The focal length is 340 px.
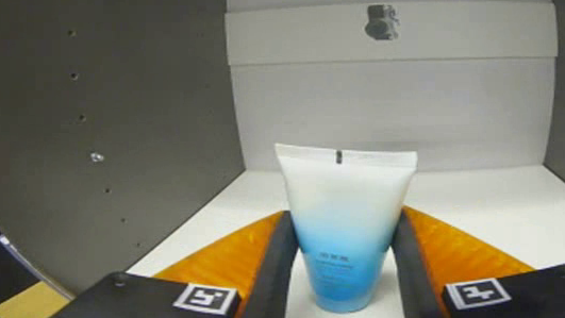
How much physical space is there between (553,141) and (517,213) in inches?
6.24

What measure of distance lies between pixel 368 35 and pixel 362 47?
0.74 inches

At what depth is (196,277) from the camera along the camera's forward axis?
109 millimetres

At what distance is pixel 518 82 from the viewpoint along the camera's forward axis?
0.351 metres

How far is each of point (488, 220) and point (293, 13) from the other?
365 millimetres

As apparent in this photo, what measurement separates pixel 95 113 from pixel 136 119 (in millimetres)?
51

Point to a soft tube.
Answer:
(345, 221)

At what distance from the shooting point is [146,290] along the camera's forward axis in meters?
0.090

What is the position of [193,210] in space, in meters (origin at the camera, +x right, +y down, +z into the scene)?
(-0.102, 0.070, 0.379)

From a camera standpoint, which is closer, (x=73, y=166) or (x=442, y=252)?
(x=442, y=252)

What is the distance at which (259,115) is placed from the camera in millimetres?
469

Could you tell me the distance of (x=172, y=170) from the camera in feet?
1.133

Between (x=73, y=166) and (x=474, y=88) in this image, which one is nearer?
(x=73, y=166)

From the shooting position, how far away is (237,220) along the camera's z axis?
1.196 feet

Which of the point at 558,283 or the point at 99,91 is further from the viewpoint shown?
the point at 99,91

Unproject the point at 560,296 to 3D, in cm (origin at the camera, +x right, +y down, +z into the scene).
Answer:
(7.0, 5.1, 6.3)

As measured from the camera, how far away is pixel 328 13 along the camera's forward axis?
0.391 m

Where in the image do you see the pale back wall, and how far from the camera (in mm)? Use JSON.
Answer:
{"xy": [392, 93], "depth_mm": 407}

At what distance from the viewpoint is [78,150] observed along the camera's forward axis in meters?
0.225
